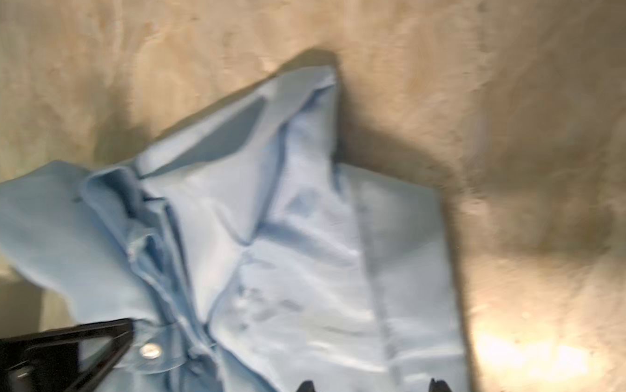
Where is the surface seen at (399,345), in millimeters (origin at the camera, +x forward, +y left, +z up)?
(143, -43, -68)

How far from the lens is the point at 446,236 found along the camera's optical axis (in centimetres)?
12.5

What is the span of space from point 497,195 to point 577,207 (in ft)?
0.086

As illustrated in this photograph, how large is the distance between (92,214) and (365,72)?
20.2cm

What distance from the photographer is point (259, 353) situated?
0.195 m

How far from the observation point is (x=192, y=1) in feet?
0.662

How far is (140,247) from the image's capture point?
226 millimetres

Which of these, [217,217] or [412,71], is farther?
[217,217]

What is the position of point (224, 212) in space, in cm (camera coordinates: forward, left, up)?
(18.1, 4.5, -0.9)

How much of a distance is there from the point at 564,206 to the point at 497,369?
0.071 metres

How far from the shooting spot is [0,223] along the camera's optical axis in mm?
229

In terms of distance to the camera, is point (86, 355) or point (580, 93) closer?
point (580, 93)

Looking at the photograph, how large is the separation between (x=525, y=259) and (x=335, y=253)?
0.270 feet

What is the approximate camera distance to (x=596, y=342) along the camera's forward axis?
94 millimetres

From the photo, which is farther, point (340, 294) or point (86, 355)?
point (86, 355)

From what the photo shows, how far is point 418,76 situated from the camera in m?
0.123

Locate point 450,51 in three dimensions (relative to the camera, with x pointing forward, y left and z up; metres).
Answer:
(0.114, -0.052, 0.050)

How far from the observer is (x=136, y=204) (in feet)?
0.778

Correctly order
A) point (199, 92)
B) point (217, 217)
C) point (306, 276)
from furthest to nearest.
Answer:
point (199, 92), point (217, 217), point (306, 276)

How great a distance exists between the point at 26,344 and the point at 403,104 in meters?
0.273

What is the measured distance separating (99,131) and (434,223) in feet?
0.983

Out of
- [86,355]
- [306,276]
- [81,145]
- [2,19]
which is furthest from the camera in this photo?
[2,19]

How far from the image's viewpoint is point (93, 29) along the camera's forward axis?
28.1 centimetres
